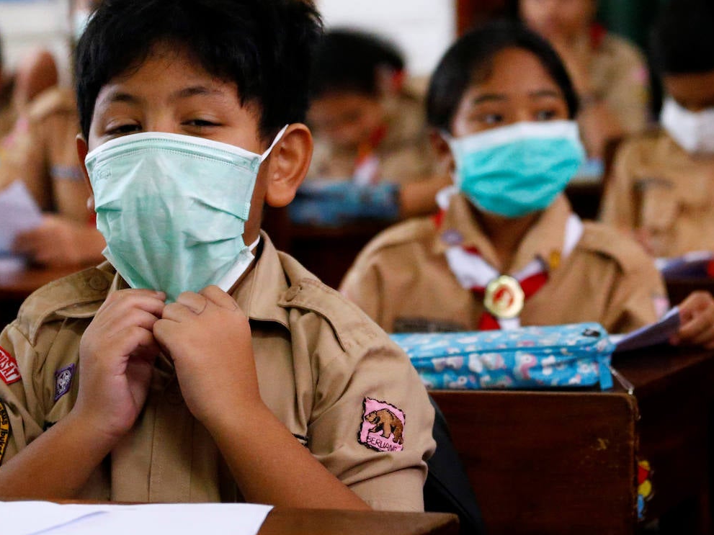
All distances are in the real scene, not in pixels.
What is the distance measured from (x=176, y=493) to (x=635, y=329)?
1.02 meters

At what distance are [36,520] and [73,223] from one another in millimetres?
2316

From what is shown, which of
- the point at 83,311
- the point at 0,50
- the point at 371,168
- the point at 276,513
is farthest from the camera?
the point at 0,50

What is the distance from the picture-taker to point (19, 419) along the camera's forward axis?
3.69ft

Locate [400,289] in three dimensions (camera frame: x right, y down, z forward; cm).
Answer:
(8, 4, 204)

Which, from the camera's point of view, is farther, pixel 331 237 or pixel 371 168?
pixel 371 168

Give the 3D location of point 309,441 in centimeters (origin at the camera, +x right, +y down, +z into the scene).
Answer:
(-5, 17, 111)

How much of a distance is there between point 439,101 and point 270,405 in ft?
4.02

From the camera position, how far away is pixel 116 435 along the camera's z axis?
1.05 meters

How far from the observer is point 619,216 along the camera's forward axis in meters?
3.11

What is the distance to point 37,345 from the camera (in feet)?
3.83

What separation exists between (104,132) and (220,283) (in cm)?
20

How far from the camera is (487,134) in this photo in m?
2.10

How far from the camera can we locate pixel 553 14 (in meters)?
4.59

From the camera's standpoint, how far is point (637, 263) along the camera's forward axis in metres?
1.95

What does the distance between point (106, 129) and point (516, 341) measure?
1.83 feet

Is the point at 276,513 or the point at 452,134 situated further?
the point at 452,134

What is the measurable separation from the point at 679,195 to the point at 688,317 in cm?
133

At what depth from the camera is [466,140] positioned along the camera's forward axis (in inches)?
83.8

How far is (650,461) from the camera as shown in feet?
5.07

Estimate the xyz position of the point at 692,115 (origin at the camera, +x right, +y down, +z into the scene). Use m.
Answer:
(0.87, -0.40, 2.90)

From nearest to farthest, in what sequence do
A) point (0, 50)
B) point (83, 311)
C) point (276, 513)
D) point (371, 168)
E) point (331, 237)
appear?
point (276, 513) → point (83, 311) → point (331, 237) → point (371, 168) → point (0, 50)

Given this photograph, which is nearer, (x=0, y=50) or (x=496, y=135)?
(x=496, y=135)
